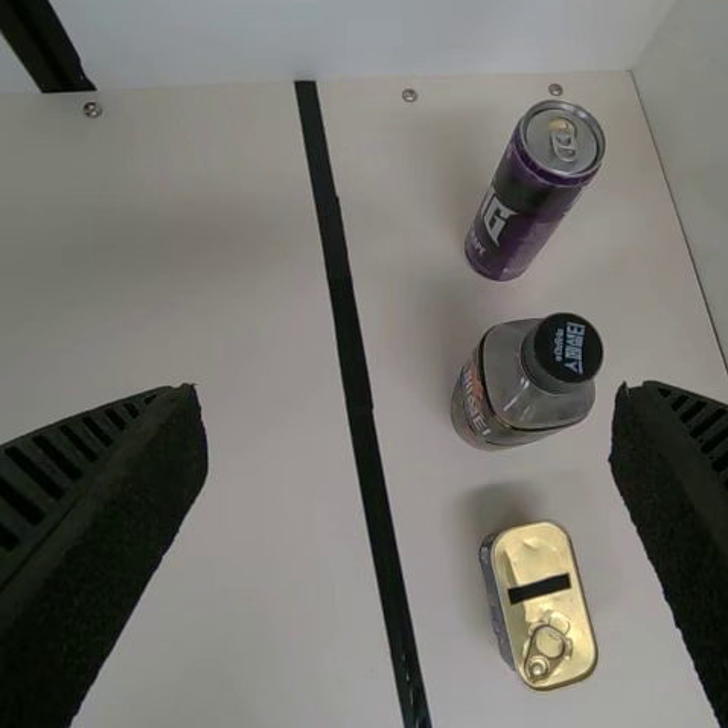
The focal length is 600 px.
<question>Is the can at 553,153's width under 0.034m?</question>
<answer>no</answer>
